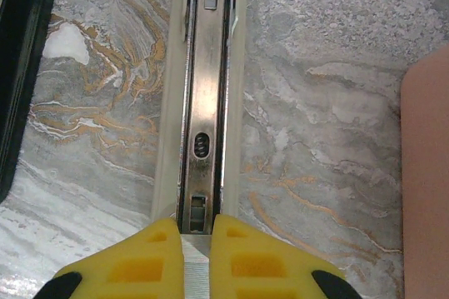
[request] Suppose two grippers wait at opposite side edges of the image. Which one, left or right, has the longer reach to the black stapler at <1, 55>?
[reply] right
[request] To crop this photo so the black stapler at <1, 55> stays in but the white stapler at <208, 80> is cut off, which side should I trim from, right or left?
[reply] right
